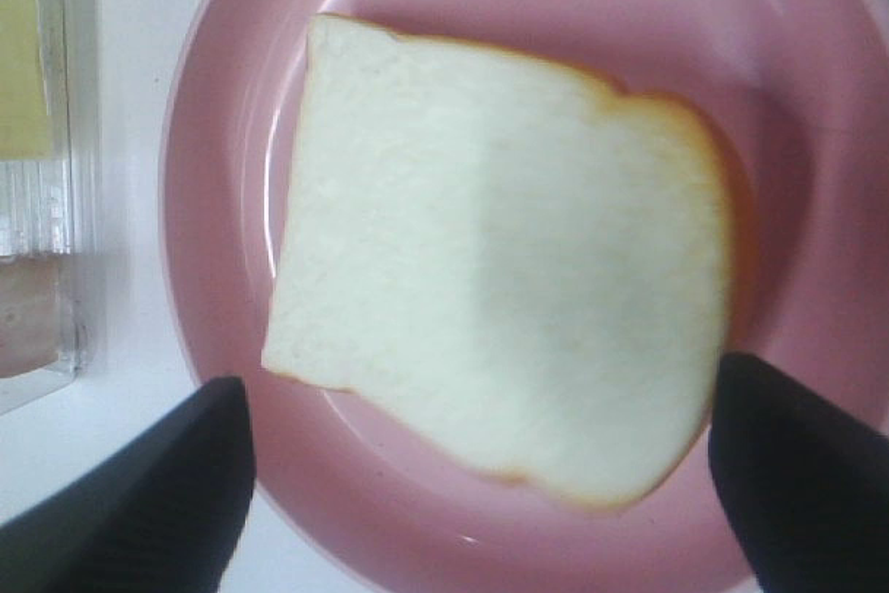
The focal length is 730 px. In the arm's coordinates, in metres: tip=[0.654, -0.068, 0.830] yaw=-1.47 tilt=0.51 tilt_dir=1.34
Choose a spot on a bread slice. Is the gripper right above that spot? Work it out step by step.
Bread slice: pixel (507, 259)
Where the gripper would land: (582, 316)
Error right in the picture: about -0.020 m
Error up in the picture: about 0.012 m
Picture right, in the arm's axes = (cos(yaw), sin(yaw)) = (cos(-1.47), sin(-1.47)) = (0.101, -0.995)
Picture up, in the arm's axes = (-sin(yaw), cos(yaw)) = (0.995, 0.101)
Move = error right * picture right + error up * picture up = -0.020 * (0.101, -0.995) + 0.012 * (0.995, 0.101) = (0.010, 0.021) m
New position = tip + move = (0.654, -0.068) + (0.010, 0.021) = (0.664, -0.047) m
Length of the move = sqrt(0.010^2 + 0.021^2) = 0.023 m
Lined up (within 0.02 m)? 0.023 >= 0.02, so no
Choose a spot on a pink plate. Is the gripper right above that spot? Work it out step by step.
Pink plate: pixel (748, 10)
Where the gripper would land: (582, 316)
Error right in the picture: about 0.029 m
Error up in the picture: about 0.070 m
Picture right, in the arm's axes = (cos(yaw), sin(yaw)) = (cos(-1.47), sin(-1.47)) = (0.101, -0.995)
Picture up, in the arm's axes = (-sin(yaw), cos(yaw)) = (0.995, 0.101)
Move = error right * picture right + error up * picture up = 0.029 * (0.101, -0.995) + 0.070 * (0.995, 0.101) = (0.073, -0.022) m
New position = tip + move = (0.654, -0.068) + (0.073, -0.022) = (0.727, -0.090) m
Length of the move = sqrt(0.073^2 + (-0.022)^2) = 0.076 m
Lined up (within 0.02 m)? 0.076 >= 0.02, so no
